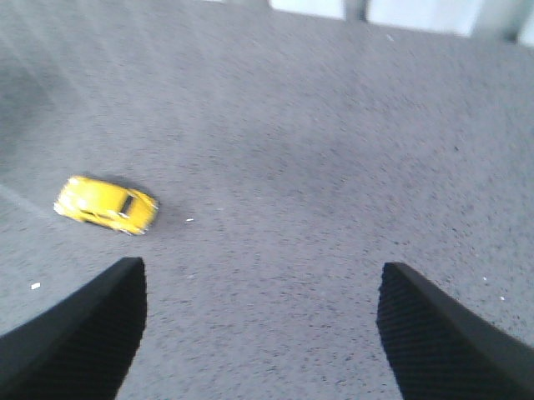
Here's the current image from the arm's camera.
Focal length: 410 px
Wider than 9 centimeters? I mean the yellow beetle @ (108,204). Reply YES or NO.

NO

